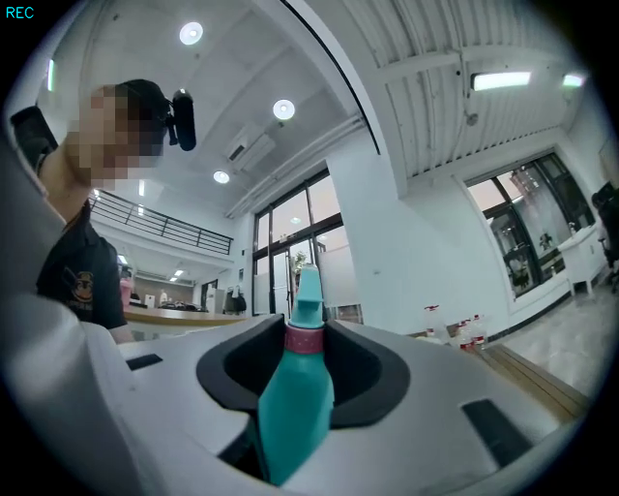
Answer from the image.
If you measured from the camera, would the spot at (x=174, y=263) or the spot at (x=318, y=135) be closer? the spot at (x=318, y=135)
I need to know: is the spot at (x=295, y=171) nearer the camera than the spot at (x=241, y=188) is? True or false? true
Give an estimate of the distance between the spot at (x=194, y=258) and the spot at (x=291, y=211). about 12.0 feet
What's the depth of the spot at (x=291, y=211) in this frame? about 14.6 feet
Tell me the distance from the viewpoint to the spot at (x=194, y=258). about 14.0 feet
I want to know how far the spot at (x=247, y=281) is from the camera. about 14.7 feet
